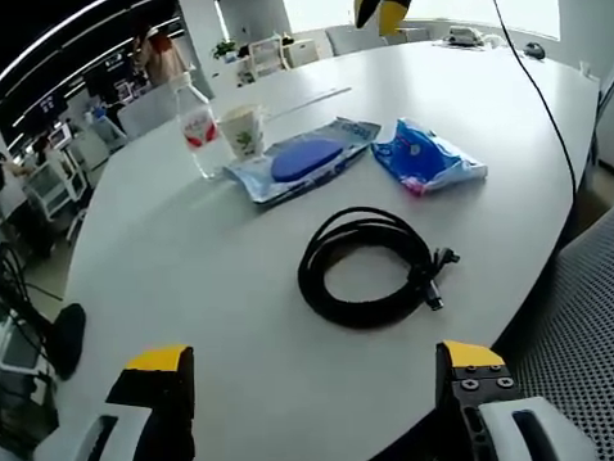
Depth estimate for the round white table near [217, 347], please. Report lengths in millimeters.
It's about 199 millimeters away.
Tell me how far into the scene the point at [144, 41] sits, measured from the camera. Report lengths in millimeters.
1716 millimeters.
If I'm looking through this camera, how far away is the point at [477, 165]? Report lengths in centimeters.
Approximately 26 centimeters.
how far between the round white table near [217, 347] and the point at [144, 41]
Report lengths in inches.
About 110 inches.
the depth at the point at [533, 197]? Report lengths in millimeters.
About 226 millimeters.
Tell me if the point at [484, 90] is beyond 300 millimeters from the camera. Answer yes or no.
Yes
